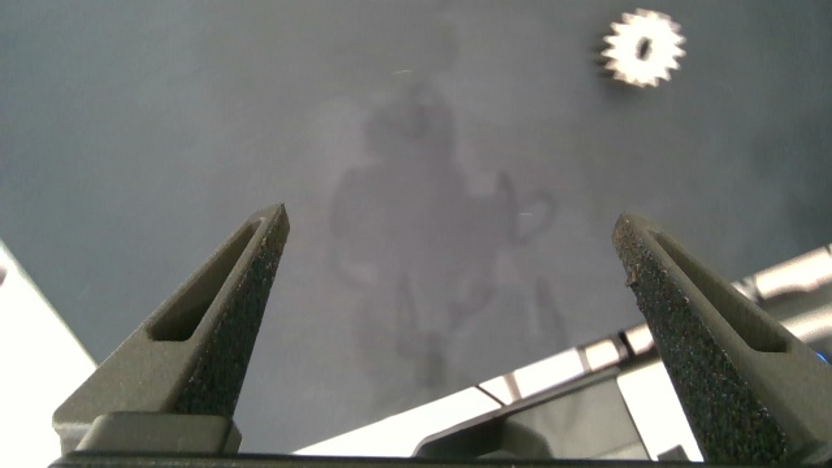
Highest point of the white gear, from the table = 2.0 centimeters
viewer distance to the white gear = 26.5 centimeters
